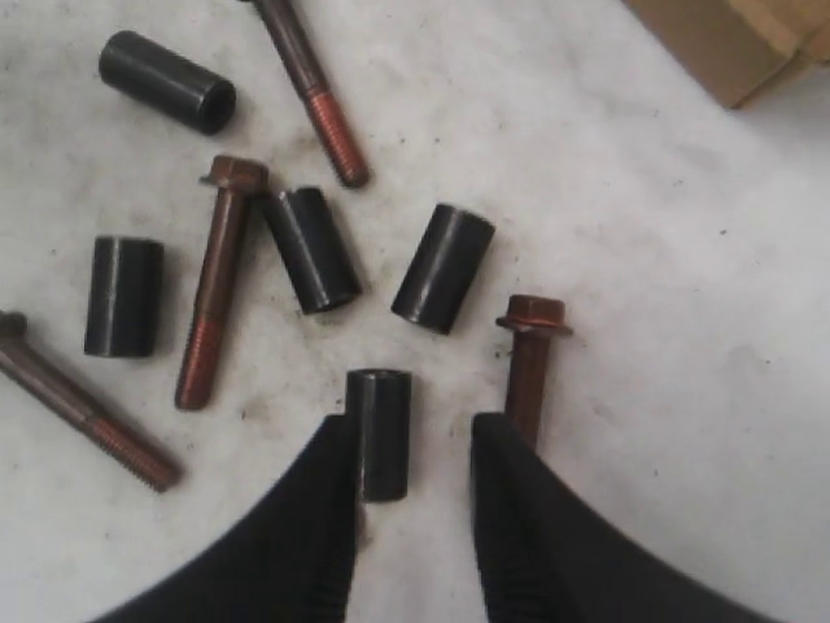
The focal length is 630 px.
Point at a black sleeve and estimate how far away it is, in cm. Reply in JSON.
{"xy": [378, 432], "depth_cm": 16.7}
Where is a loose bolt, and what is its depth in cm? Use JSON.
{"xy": [531, 357], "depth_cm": 16.9}
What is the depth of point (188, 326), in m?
0.19
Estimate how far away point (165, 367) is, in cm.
18.7
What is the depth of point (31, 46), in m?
0.20
